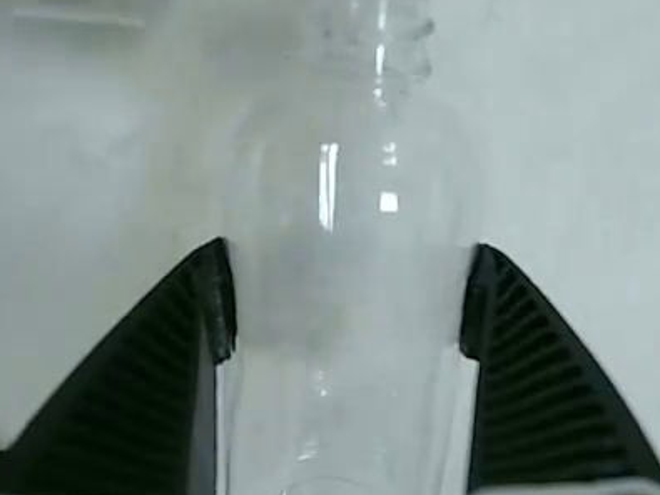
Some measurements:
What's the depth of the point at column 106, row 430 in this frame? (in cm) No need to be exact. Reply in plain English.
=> In this image, the depth of the point at column 106, row 430 is roughly 9cm.
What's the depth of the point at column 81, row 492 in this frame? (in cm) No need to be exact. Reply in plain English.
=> In this image, the depth of the point at column 81, row 492 is roughly 8cm.
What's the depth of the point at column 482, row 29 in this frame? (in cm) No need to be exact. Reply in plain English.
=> In this image, the depth of the point at column 482, row 29 is roughly 15cm.
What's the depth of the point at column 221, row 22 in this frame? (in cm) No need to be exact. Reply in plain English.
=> In this image, the depth of the point at column 221, row 22 is roughly 15cm.
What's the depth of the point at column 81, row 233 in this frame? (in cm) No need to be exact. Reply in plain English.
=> In this image, the depth of the point at column 81, row 233 is roughly 18cm.
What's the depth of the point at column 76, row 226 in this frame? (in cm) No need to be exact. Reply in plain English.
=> In this image, the depth of the point at column 76, row 226 is roughly 18cm.
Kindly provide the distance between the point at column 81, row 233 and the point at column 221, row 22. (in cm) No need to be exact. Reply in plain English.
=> distance from the point at column 81, row 233 to the point at column 221, row 22 is roughly 6cm
